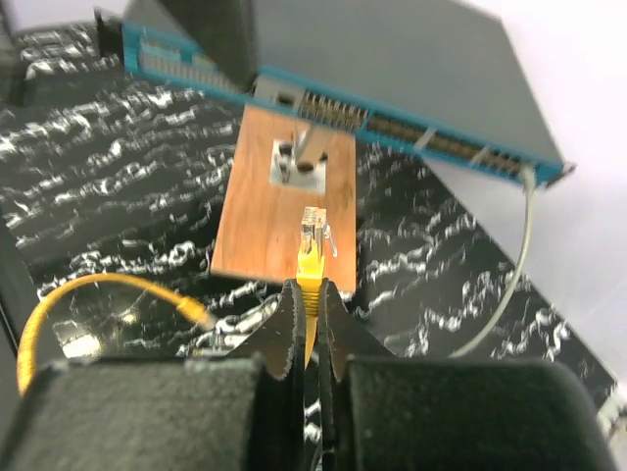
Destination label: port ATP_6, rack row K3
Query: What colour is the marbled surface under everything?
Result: Black with white veins
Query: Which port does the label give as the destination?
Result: The label gives port ATP_6.
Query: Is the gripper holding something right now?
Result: Yes, it's holding a cable connector between its fingers.
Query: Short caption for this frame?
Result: Gripper holding a network cable plug near a rack device
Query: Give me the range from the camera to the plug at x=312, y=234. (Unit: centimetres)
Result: It's roughly 13.5 cm from the lens.
